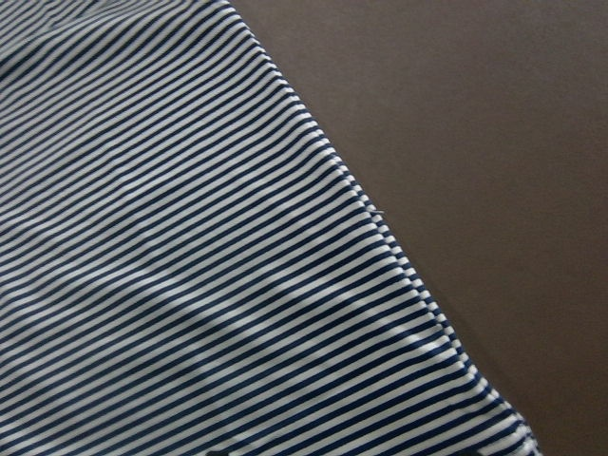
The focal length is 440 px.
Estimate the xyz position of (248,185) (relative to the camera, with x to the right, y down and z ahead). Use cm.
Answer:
(-3.2, -2.3, 24.7)

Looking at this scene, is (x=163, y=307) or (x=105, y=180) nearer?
(x=163, y=307)

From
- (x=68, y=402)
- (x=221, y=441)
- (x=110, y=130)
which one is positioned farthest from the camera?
(x=110, y=130)

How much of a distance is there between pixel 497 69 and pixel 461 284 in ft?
0.369

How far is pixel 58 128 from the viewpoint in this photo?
0.948 feet

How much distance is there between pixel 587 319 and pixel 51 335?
0.286 m

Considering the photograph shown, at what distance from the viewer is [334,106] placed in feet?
0.799

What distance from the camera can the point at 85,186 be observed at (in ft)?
0.907

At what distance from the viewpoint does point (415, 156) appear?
22.9 centimetres

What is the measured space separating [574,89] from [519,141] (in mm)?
37

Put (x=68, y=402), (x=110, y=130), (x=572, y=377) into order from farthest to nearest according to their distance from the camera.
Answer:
1. (x=110, y=130)
2. (x=68, y=402)
3. (x=572, y=377)

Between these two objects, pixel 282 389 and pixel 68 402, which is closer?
pixel 282 389

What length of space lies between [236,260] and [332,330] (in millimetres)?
64

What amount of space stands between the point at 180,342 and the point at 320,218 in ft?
0.336

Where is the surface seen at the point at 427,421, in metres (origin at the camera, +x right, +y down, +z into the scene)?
(0.057, 0.091, 0.205)

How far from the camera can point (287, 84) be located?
252 mm

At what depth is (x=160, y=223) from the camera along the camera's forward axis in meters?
0.257

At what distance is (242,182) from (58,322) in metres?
0.139

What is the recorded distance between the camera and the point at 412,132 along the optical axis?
0.758ft

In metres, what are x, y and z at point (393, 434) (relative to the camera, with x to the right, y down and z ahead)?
(0.042, 0.098, 0.207)

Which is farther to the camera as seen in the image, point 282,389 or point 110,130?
point 110,130

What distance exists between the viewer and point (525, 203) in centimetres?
21.3

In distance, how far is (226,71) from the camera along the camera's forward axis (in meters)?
0.266
